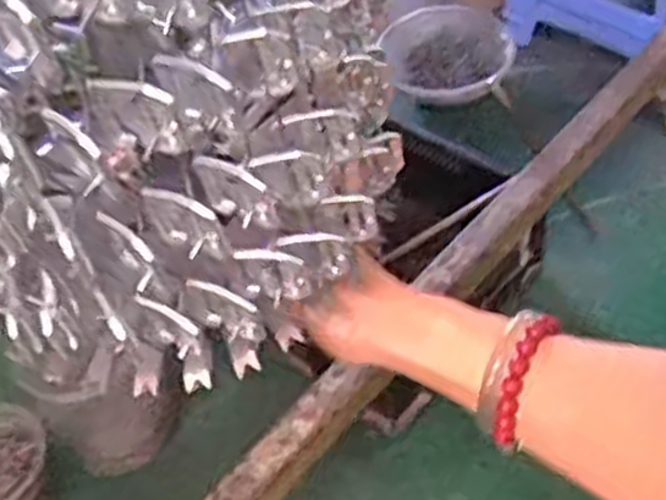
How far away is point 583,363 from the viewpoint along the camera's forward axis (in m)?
0.43

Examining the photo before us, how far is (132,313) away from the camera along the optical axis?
1.343 ft

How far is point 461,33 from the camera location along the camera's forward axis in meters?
1.11

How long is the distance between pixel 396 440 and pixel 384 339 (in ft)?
1.23

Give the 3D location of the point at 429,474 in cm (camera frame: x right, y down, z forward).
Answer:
(8.2, 18.7, 79.9)

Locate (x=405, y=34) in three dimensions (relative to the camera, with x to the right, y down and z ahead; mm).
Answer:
(90, -270, 1136)

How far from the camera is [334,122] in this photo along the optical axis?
1.227ft

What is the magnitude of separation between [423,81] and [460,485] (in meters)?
0.49

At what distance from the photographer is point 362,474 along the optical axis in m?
0.82

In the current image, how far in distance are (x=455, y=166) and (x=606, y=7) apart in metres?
0.32

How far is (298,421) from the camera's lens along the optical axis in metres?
0.67

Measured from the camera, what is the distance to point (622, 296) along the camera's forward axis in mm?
932

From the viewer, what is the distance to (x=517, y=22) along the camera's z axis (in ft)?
3.71

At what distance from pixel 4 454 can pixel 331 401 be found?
0.32 meters

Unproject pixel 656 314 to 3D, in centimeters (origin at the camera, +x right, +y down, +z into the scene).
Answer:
(33.1, 6.6, 93.2)

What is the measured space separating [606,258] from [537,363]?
0.53 metres

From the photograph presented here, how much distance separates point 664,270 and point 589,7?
334mm

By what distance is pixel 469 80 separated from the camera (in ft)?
3.56
